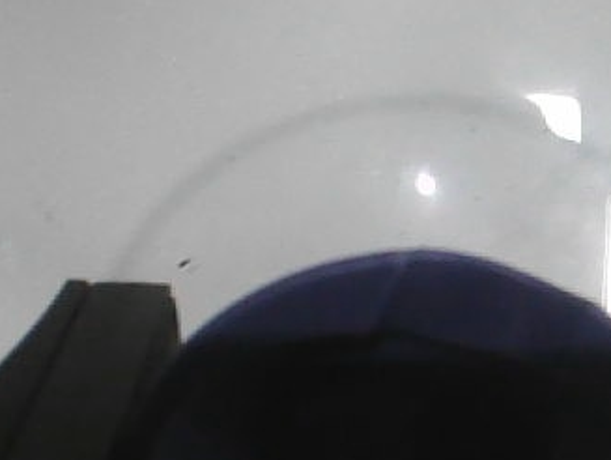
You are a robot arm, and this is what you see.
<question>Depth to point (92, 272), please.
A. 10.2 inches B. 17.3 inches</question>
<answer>A</answer>
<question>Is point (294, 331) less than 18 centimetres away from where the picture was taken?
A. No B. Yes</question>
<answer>B</answer>
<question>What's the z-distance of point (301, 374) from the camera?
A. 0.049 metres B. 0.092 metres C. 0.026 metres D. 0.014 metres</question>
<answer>B</answer>
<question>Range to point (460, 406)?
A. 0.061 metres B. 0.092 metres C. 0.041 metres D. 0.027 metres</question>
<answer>B</answer>
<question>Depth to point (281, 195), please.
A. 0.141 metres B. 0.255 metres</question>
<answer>B</answer>
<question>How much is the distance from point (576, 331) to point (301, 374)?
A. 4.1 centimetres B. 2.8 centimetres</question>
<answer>B</answer>
